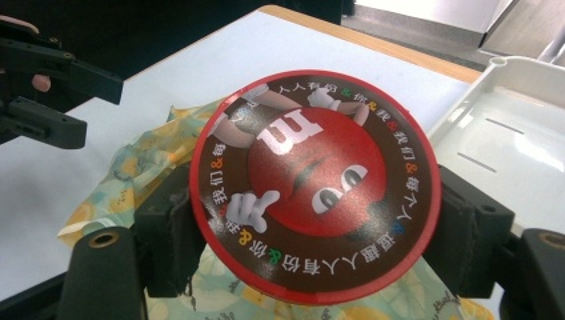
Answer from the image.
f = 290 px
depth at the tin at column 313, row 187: 74 mm
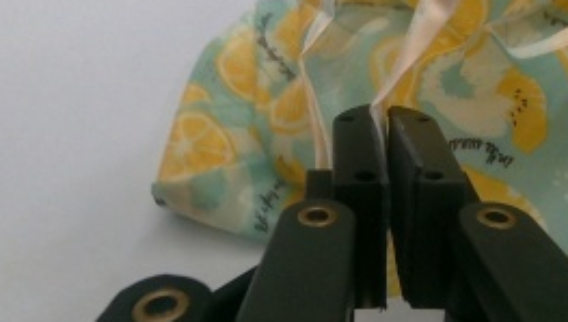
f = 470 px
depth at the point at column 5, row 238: 225 mm
